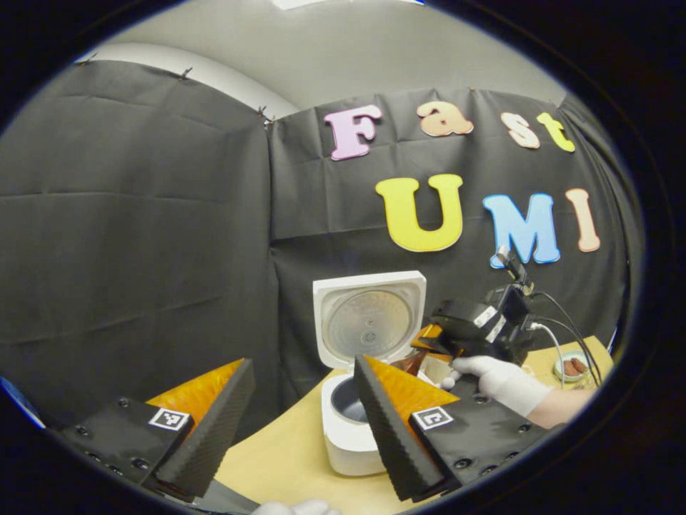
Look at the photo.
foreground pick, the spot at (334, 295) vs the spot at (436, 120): The spot at (334, 295)
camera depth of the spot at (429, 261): 85.3 cm
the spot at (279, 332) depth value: 102.9 cm
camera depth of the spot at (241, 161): 90.1 cm
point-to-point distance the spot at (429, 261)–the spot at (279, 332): 77.7 cm
